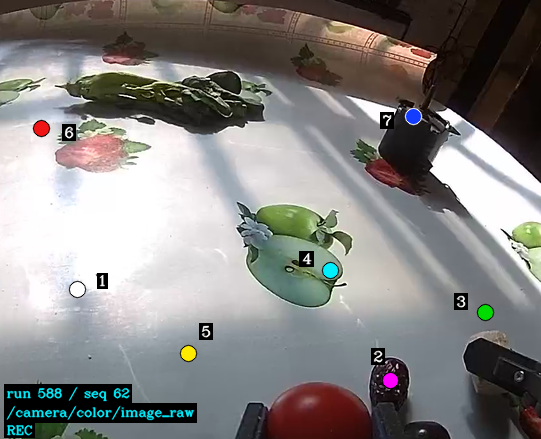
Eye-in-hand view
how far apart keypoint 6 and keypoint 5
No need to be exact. Somewhere around 0.25 metres.
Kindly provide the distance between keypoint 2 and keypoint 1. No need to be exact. approx 0.16 metres
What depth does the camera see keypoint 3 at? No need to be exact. Keypoint 3 sits about 0.24 metres away.
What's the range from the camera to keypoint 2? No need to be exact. Maybe 0.16 metres.
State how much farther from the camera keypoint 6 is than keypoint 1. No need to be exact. Around 0.11 metres deeper.
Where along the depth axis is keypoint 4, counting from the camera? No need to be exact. Approximately 0.24 metres.
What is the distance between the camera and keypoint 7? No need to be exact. 0.36 metres.
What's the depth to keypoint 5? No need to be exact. Its depth is about 0.17 metres.
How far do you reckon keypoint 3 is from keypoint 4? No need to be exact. Just about 0.12 metres.
